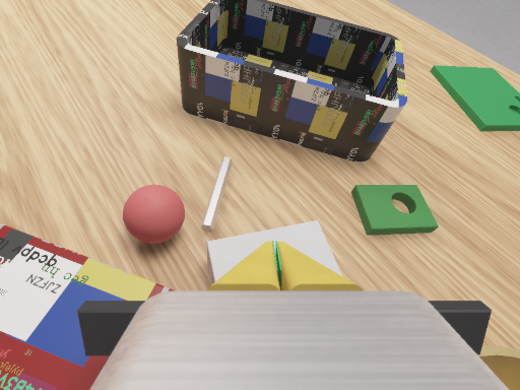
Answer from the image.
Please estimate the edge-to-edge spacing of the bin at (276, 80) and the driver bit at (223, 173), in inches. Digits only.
1.9
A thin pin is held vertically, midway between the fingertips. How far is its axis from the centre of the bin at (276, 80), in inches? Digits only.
8.4
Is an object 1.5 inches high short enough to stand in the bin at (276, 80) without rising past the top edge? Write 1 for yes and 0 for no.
1
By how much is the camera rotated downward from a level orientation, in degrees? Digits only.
54
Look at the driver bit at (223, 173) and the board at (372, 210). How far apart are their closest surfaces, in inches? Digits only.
4.3
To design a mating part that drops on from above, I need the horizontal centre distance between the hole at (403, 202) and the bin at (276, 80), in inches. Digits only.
6.6
